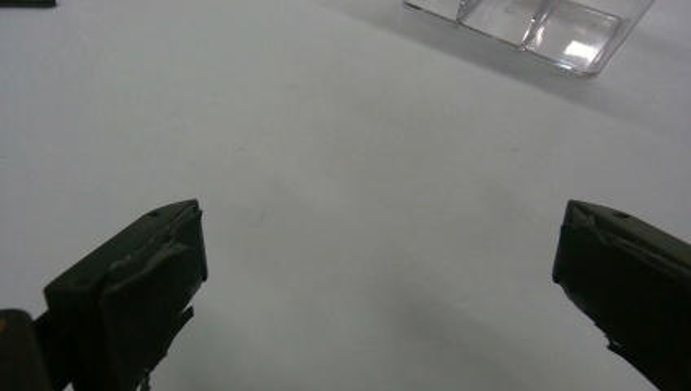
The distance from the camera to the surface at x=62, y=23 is 25.6 centimetres.
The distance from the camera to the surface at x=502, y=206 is 16.5 centimetres.
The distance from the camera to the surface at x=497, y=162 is 17.6 centimetres.
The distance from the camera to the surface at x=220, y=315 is 15.1 centimetres.
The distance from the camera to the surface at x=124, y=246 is 6.6 centimetres.
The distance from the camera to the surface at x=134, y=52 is 23.5 centimetres.
